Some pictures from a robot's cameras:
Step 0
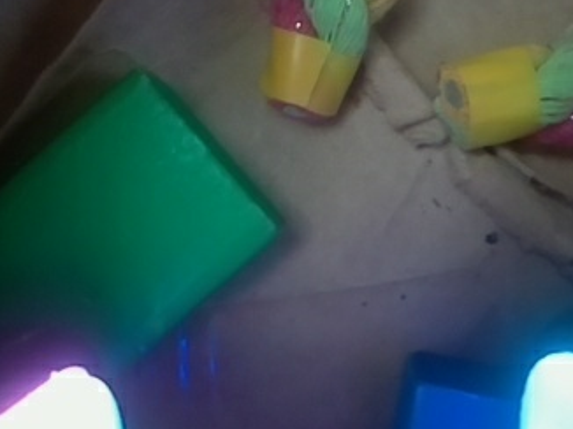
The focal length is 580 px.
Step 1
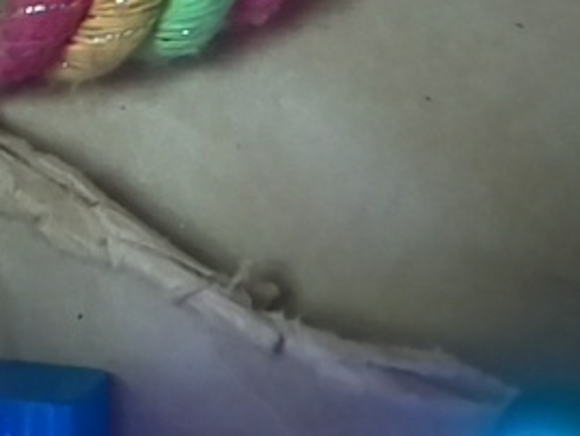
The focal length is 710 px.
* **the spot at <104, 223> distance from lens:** 3.8 inches.
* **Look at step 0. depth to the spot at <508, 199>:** 3.8 inches.
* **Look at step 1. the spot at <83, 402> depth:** 3.5 inches.
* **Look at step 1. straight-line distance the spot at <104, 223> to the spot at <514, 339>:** 2.4 inches.
